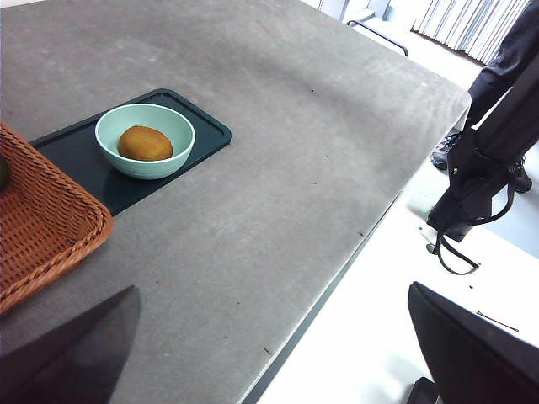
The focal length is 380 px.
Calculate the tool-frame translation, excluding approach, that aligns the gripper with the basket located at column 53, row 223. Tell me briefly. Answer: Shift 9.7 inches left and 3.9 inches down.
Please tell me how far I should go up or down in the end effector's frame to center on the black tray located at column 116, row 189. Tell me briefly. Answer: Go 3.4 inches down.
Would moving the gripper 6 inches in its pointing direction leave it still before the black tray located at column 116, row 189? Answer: Yes
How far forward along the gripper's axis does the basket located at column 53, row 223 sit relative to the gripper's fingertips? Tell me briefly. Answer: Estimated 11.1 inches.
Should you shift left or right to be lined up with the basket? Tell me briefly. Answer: The answer is left.
